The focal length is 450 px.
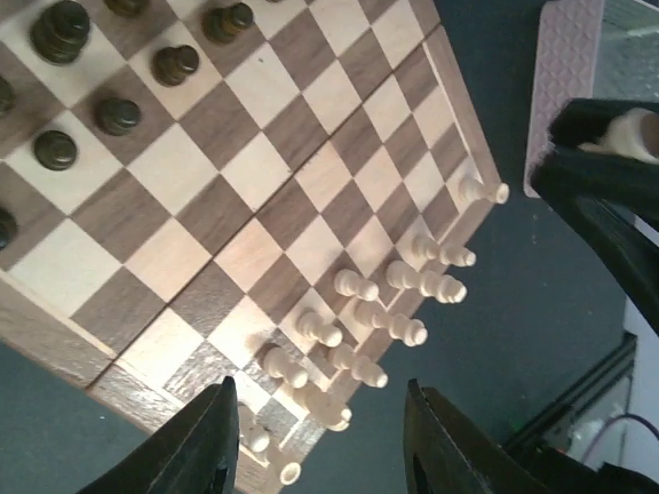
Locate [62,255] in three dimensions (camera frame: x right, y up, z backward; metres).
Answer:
(-0.109, -0.003, -0.180)

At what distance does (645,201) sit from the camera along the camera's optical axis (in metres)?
0.12

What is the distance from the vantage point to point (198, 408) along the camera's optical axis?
7.6 cm

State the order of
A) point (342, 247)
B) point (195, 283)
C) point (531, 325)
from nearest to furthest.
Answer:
1. point (195, 283)
2. point (342, 247)
3. point (531, 325)

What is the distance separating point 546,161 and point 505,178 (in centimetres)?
28.8

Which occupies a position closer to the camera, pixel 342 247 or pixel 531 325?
pixel 342 247

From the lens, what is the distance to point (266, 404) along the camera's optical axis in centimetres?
25.7

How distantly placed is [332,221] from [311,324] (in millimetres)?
60

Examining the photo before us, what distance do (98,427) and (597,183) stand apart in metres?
0.24

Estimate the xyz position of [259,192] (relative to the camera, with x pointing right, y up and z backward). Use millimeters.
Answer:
(-36, 28, -229)

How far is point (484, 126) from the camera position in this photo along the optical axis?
0.37 metres

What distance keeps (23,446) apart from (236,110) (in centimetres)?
18.8

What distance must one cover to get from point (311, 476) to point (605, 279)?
1.535 feet

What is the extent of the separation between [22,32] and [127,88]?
0.127 feet

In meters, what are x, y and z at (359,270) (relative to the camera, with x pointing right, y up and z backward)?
(0.019, -0.015, -0.283)

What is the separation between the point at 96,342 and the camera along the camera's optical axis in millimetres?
194

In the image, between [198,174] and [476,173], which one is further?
[476,173]

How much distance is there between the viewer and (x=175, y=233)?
207mm

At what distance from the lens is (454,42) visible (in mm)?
333

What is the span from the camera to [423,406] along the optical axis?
7.9 centimetres

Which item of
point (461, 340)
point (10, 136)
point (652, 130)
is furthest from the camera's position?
point (461, 340)

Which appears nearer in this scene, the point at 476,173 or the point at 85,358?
the point at 85,358

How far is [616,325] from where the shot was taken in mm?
634
